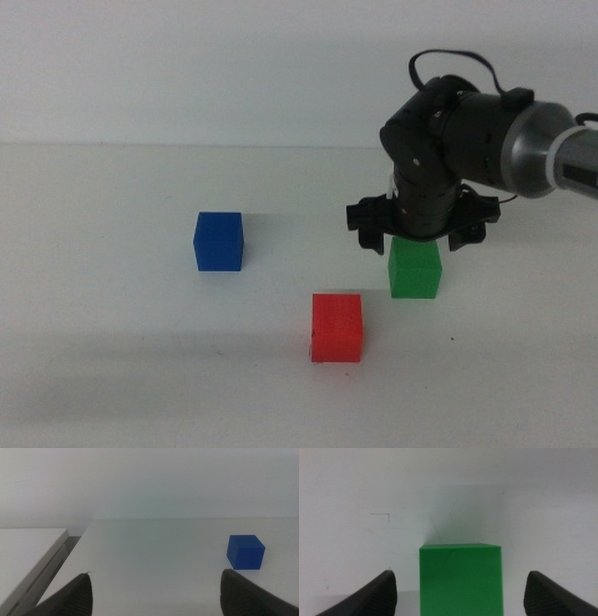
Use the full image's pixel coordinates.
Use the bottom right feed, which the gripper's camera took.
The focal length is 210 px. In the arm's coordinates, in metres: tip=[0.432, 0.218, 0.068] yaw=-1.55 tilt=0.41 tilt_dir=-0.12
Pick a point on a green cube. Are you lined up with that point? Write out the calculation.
Green cube: at (461, 578)
Spot straight below the gripper: (458, 583)
Error right in the picture ~ 0.003 m
Error up in the picture ~ 0.003 m
Picture right, in the arm's axes = (cos(yaw), sin(yaw)) = (cos(-1.55), sin(-1.55)) = (0.021, -1.000)
Picture up, in the arm's axes = (-sin(yaw), cos(yaw)) = (1.000, 0.021)
Move = error right * picture right + error up * picture up = 0.003 * (0.021, -1.000) + 0.003 * (1.000, 0.021) = (0.003, -0.003) m
New position = tip + move = (0.432, 0.218) + (0.003, -0.003) = (0.435, 0.215) m
Length of the move = sqrt(0.003**2 + (-0.003)**2) = 0.004 m
Lined up (within 0.02 m)? 0.004 < 0.02, so yes
